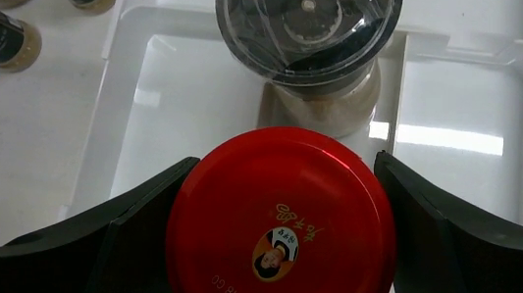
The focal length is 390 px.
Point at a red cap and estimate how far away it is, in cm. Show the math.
Pixel: (281, 233)
Endpoints: (167, 236), (394, 236)
Size in pixels = 394 − 167 = 227 px
Actual size ≈ 6.2 cm
Depth = focal length × actual size / size in pixels = 390 × 6.2 / 227 = 10.7 cm
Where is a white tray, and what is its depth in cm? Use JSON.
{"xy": [472, 62], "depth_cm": 24.5}
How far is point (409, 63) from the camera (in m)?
0.25
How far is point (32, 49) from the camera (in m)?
0.29
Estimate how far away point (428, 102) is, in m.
0.24
